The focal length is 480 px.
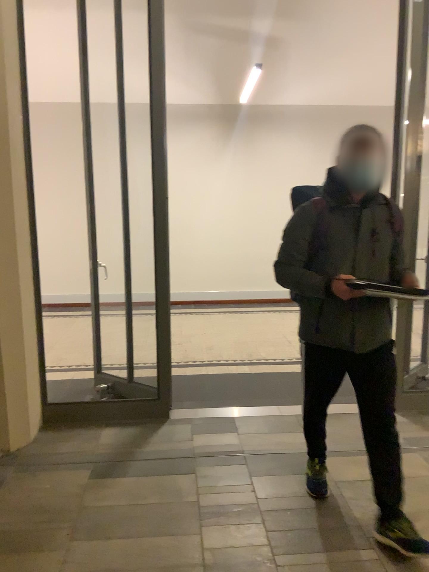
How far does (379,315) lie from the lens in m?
2.23

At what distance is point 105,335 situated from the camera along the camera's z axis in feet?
14.3

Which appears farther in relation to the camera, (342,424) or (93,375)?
(93,375)

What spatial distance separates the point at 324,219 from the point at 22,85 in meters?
2.02

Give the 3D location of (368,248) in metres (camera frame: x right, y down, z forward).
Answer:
(0.71, -0.15, 2.19)

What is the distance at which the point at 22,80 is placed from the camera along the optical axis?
2.88 m

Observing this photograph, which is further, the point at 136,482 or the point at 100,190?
the point at 100,190

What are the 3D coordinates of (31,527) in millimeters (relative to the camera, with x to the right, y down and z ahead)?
(-857, 1164, 2240)

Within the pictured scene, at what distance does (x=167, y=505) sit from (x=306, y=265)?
1383 mm

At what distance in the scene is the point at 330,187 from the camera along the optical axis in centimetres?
216

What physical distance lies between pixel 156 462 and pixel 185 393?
108 cm

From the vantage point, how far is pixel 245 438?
310 cm

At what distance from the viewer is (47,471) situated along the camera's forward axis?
2.71 m

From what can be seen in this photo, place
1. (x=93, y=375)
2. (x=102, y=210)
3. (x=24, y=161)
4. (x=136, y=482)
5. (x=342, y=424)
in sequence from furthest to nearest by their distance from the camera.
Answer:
1. (x=102, y=210)
2. (x=93, y=375)
3. (x=342, y=424)
4. (x=24, y=161)
5. (x=136, y=482)

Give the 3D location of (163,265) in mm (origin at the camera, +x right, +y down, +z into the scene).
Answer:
(-352, -96, 3320)

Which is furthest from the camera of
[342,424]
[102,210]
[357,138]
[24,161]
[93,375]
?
[102,210]

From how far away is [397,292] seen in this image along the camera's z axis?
6.58 feet

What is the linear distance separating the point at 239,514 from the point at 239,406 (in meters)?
1.28

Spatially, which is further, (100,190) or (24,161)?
(100,190)

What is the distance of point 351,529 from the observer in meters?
2.22

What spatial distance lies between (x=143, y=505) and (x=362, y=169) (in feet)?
6.35

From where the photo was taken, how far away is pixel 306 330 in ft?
7.59

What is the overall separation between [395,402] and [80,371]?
2685 mm
